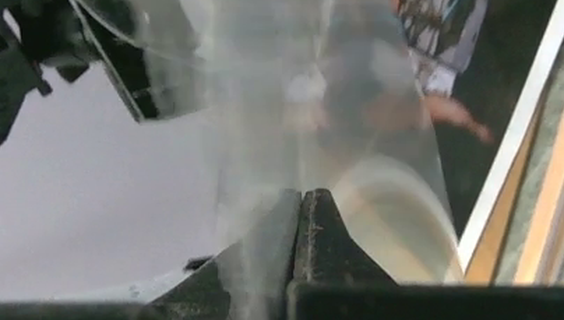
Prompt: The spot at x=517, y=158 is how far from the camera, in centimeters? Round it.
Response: 44 cm

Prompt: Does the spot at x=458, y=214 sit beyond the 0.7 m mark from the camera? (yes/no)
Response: no

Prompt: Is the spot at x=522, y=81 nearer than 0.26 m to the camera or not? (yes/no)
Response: no

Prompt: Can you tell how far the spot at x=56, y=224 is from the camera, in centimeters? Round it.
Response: 88 cm

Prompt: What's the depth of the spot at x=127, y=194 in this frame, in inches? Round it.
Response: 36 in

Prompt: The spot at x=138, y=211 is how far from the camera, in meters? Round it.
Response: 0.93 m

